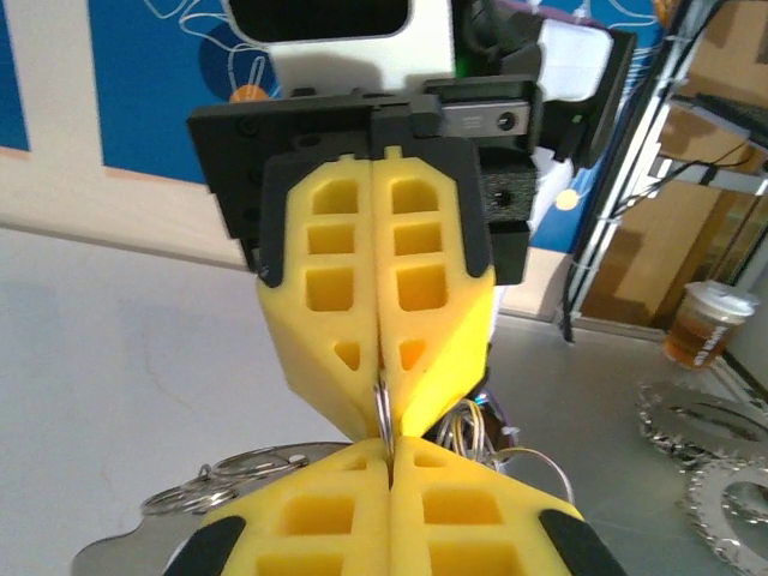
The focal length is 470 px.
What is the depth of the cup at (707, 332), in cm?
76.0
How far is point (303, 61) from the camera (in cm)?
13.2
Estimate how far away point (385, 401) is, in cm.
8.7
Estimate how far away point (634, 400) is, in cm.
67.0
